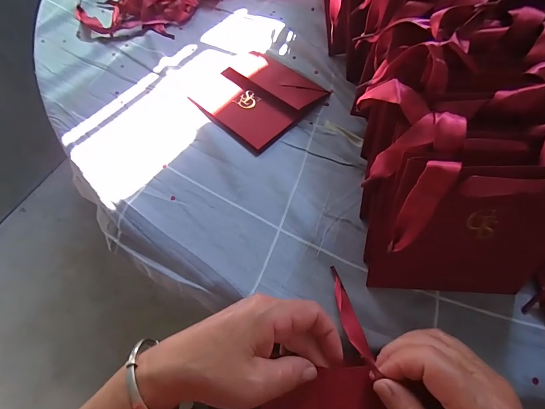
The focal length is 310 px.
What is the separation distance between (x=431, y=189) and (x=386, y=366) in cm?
12.3

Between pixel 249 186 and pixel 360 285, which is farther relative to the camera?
pixel 249 186

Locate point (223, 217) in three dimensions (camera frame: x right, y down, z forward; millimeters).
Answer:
(-53, 14, 340)

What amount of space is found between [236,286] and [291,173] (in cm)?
14.4

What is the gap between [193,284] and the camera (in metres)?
0.31

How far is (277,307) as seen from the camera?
8.47 inches

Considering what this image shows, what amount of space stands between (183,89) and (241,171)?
16.6 centimetres

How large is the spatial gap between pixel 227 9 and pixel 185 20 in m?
0.07

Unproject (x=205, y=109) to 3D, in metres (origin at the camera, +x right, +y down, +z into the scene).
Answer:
(-0.088, -0.124, 0.412)

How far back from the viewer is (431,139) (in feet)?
0.74

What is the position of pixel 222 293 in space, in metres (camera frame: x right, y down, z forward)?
(-0.048, 0.085, 0.298)

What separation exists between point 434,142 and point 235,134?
0.770 feet

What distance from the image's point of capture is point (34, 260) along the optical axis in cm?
131.2

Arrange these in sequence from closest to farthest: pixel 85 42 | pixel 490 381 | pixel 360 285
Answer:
1. pixel 490 381
2. pixel 360 285
3. pixel 85 42

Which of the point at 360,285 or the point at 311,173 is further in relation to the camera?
the point at 311,173

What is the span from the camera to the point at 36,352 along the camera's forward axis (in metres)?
1.16

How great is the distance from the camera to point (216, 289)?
300 millimetres

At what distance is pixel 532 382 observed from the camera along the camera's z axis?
259 mm

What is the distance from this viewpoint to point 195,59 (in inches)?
18.61

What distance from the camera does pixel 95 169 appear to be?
1.240 feet

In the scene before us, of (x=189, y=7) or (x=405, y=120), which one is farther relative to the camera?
(x=189, y=7)

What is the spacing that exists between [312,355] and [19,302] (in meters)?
1.48

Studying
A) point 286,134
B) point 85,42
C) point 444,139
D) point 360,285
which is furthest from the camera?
point 85,42
